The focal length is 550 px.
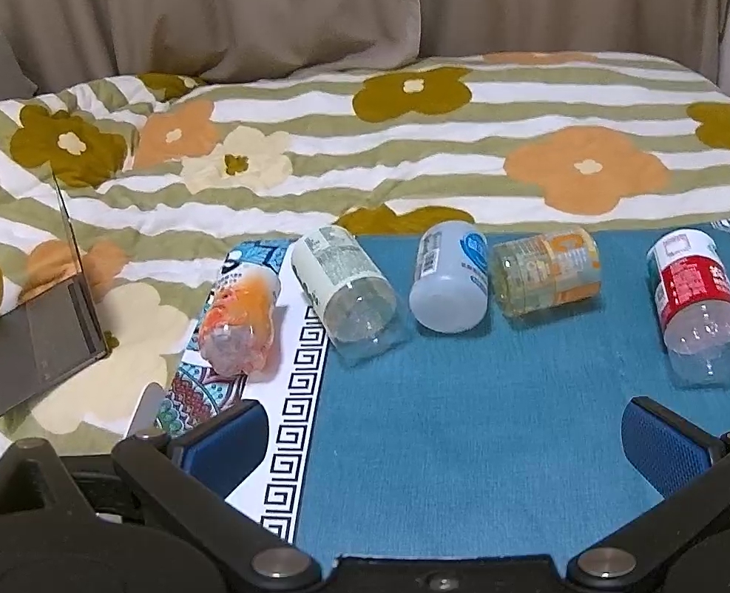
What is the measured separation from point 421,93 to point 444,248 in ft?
2.711

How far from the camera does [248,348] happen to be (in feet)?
1.365

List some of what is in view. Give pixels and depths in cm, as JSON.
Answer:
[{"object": "grey-blue cup", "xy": [449, 276], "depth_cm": 40.6}, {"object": "orange cup", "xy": [238, 317], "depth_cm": 41.5}, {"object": "yellow-label cup", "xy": [549, 273], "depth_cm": 40.2}, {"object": "flowered quilt", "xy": [456, 136], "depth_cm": 101.9}, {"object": "laptop", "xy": [49, 336], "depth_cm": 79.6}, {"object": "pale green-label cup", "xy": [349, 291], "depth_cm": 41.6}]

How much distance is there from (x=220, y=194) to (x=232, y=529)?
0.999 meters

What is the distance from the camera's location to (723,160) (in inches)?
32.76

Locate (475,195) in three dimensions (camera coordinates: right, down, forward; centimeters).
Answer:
(17.9, -16.6, 88.6)

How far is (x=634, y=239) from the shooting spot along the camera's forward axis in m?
0.483

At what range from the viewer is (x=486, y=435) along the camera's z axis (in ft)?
1.209

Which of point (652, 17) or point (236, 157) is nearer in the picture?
point (236, 157)

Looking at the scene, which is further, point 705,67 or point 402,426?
point 705,67

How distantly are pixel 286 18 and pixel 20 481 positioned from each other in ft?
4.948

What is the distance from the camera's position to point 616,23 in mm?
1320

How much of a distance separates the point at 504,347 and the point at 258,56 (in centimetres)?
134.0

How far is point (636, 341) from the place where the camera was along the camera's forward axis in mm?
398

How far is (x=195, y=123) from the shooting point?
1238 mm

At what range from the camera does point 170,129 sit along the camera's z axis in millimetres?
1261

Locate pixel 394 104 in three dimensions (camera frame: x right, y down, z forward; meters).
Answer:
(0.056, -0.411, 1.137)

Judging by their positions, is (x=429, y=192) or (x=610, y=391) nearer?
(x=610, y=391)
